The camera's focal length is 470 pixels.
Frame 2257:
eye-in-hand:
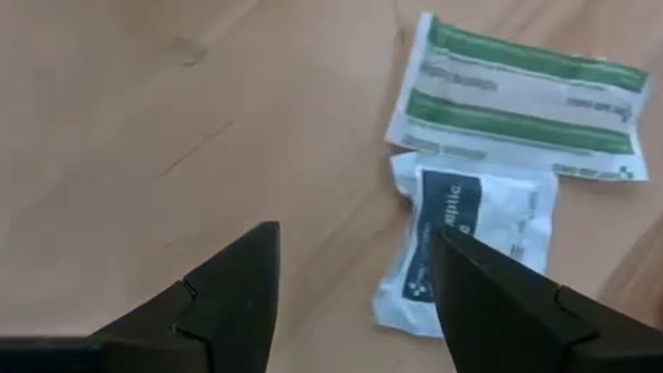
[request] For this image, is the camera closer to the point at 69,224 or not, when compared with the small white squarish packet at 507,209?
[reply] yes
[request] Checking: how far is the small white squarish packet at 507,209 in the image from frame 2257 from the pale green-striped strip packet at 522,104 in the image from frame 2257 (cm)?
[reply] 3 cm
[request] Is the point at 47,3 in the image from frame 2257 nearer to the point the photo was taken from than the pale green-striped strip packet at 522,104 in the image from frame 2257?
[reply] yes
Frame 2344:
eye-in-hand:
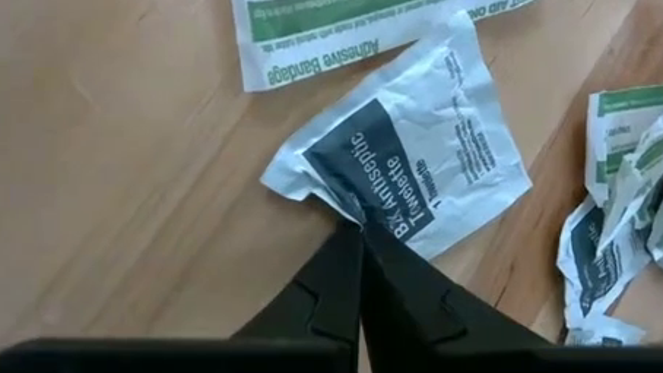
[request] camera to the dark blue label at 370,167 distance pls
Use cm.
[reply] 8 cm
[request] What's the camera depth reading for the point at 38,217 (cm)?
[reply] 6 cm
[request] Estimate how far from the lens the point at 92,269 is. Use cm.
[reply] 6 cm
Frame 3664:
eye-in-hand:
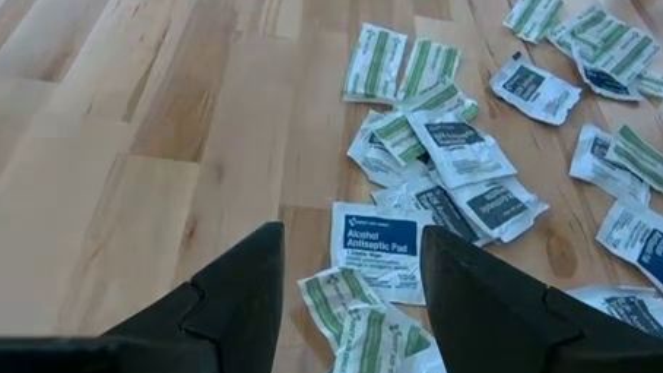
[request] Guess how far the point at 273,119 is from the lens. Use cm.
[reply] 28 cm
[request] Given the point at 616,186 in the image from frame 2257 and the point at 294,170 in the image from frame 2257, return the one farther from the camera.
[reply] the point at 616,186 in the image from frame 2257
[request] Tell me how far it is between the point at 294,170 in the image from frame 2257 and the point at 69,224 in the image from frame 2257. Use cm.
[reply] 6 cm
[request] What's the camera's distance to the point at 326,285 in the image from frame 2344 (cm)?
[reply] 8 cm
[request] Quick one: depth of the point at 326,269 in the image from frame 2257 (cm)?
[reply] 13 cm
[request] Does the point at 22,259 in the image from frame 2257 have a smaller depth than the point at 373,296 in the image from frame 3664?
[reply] yes
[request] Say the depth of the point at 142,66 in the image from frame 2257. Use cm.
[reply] 11 cm
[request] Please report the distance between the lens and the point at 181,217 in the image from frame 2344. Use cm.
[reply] 7 cm
